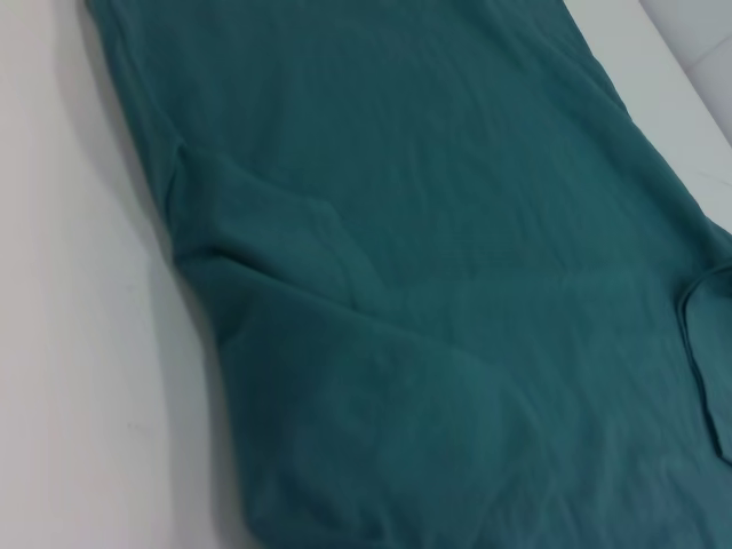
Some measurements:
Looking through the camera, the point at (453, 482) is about 25.0 cm away.
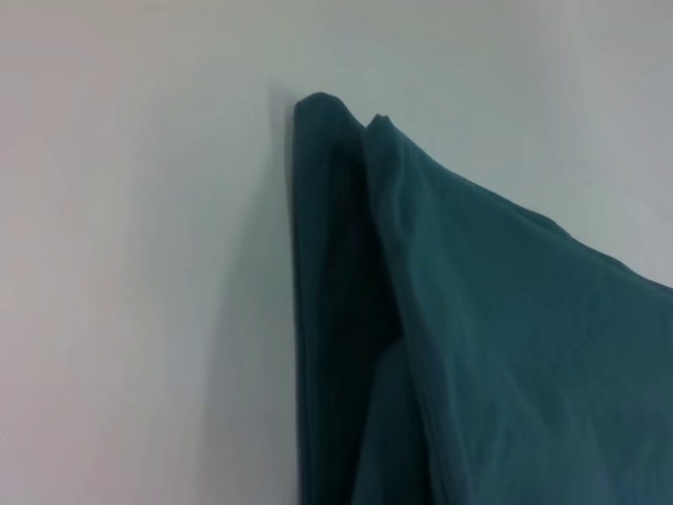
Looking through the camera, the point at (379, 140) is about 29.1 cm away.
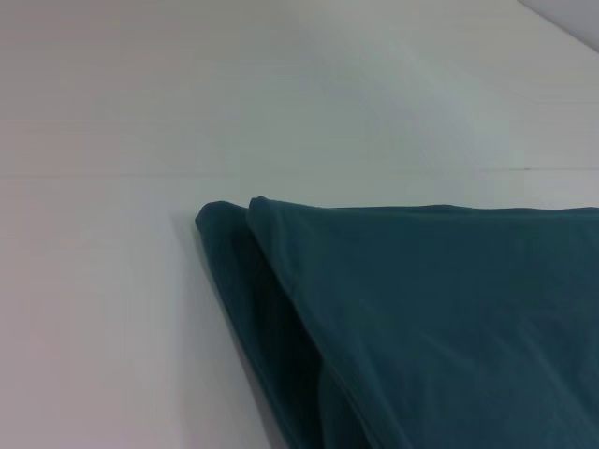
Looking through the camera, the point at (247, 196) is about 34.6 cm away.
